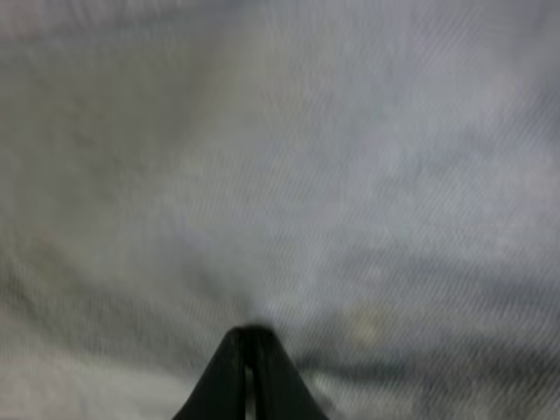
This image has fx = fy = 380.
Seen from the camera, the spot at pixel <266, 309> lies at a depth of 9.4 cm.
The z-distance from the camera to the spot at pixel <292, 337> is 9.5 cm.
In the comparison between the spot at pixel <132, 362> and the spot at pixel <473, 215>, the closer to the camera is the spot at pixel <473, 215>.
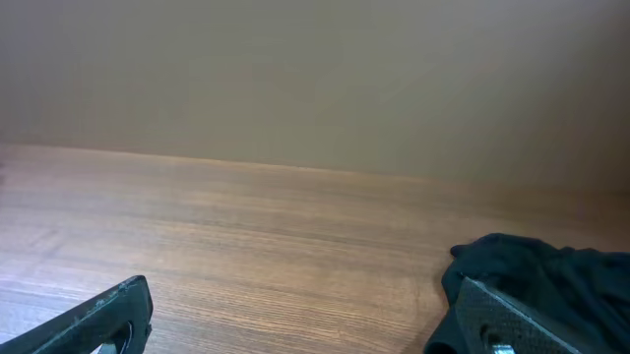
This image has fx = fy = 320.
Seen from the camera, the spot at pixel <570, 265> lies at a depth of 30.0 cm.
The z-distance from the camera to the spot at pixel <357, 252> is 40.6 cm.
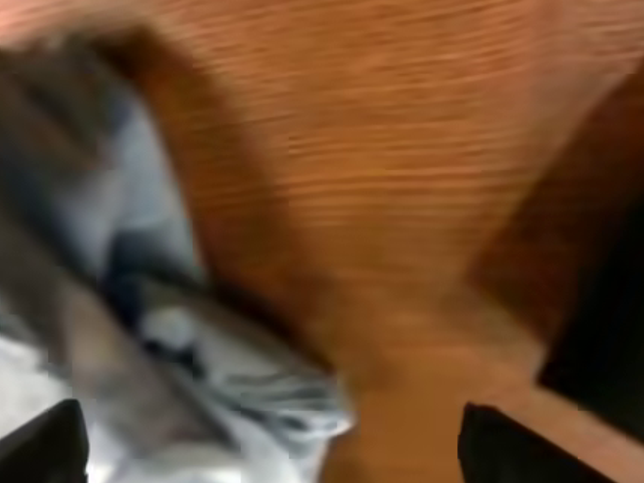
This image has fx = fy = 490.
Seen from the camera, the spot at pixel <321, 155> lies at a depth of 13.6 cm.
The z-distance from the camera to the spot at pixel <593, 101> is 12.4 cm.
